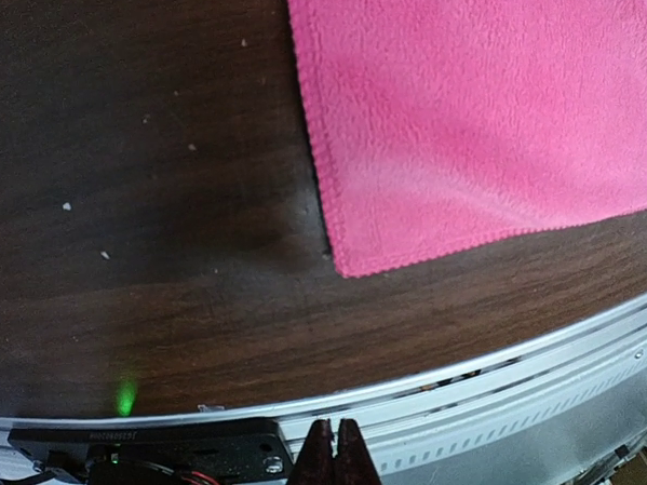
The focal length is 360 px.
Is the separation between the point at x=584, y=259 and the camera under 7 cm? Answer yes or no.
no
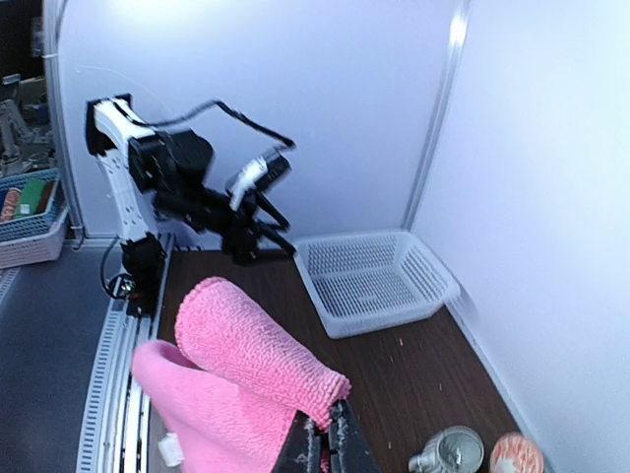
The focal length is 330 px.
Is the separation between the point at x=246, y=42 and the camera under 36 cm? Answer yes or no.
no
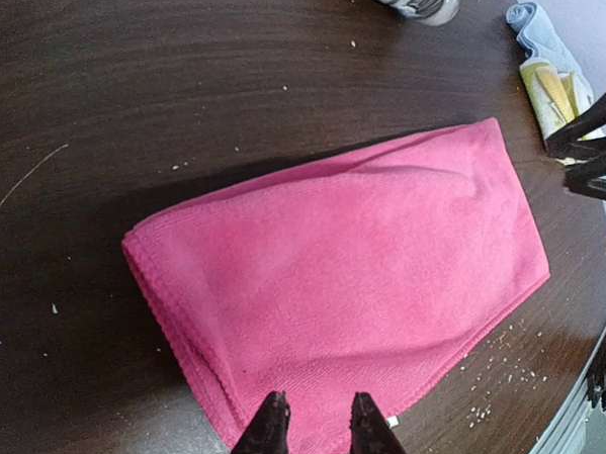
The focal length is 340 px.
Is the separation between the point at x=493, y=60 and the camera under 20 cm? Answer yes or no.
no
